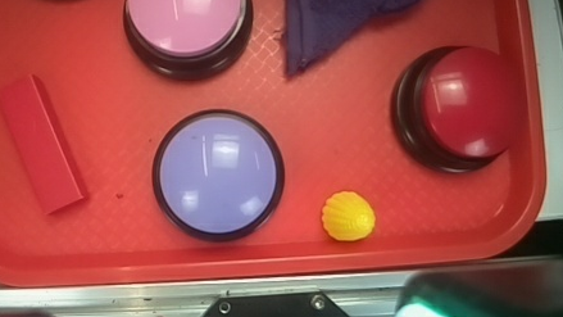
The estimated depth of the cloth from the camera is 28.1 cm.
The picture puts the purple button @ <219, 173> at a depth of 26.1 cm.
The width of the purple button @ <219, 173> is 8.2 cm.
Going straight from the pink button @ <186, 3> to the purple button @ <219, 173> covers 11.2 cm.
